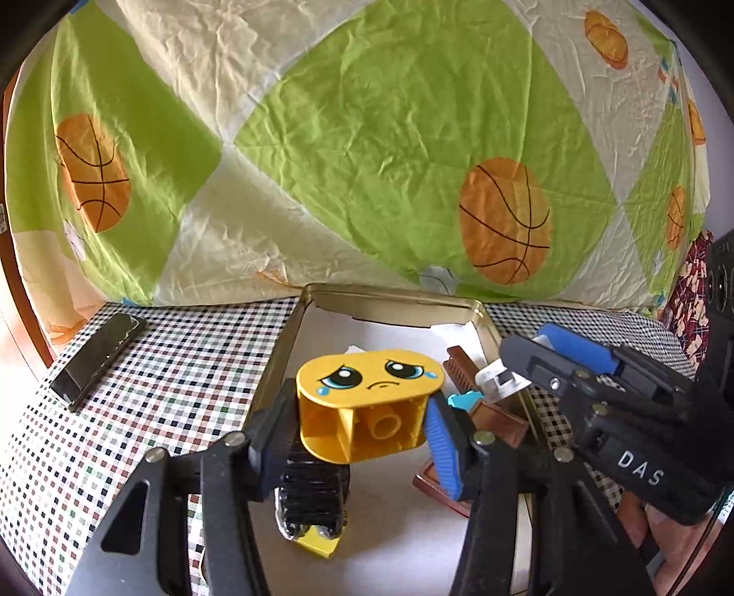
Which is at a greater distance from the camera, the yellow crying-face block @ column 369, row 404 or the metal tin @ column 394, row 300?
metal tin
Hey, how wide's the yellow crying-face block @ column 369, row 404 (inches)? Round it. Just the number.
2
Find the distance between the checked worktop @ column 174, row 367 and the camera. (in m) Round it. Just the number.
0.24
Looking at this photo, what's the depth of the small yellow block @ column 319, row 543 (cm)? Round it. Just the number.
11
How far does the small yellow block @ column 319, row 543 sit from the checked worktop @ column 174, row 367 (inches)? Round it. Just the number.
9
